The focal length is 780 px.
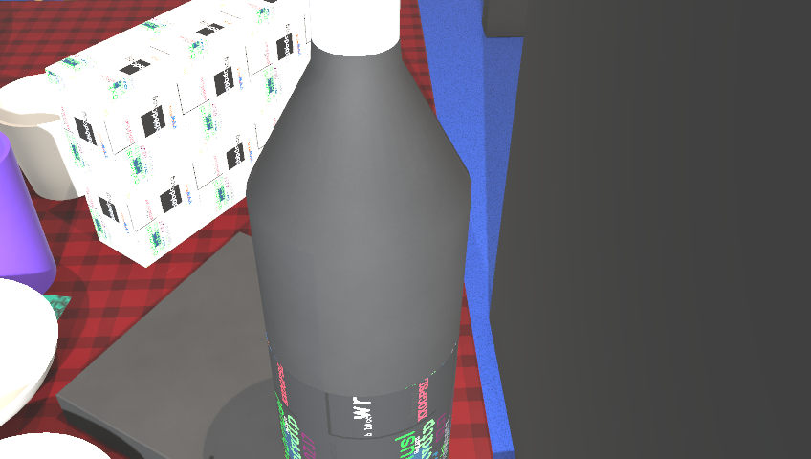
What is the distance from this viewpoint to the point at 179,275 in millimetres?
597

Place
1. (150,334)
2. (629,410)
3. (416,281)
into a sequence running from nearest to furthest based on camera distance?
(416,281), (150,334), (629,410)

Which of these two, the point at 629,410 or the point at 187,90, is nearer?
the point at 187,90

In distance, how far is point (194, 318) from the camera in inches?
20.64

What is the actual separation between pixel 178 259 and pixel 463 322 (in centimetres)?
22.9

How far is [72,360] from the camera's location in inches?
20.95

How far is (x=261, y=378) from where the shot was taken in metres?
0.487

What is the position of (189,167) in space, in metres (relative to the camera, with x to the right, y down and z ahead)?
(-0.166, -0.047, 0.600)

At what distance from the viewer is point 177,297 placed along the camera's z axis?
0.539 meters

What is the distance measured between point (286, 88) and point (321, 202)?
0.413 metres

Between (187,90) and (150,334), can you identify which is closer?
(150,334)

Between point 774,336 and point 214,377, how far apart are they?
32.8cm

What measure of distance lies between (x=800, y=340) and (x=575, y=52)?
468mm

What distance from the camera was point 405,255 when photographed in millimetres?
276

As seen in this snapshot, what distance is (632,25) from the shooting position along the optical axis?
0.631 metres

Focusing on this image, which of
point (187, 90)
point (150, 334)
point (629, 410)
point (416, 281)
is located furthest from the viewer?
point (629, 410)

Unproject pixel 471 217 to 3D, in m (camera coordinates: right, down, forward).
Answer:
(0.136, -0.025, 1.618)

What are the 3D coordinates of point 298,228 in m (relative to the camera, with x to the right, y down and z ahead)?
(-0.037, -0.001, 0.274)

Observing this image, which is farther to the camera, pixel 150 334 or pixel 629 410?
pixel 629 410

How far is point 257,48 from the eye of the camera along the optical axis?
2.007 ft

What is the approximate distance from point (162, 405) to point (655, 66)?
42.1 centimetres

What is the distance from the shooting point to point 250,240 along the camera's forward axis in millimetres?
586

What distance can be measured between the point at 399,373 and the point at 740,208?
0.835 ft
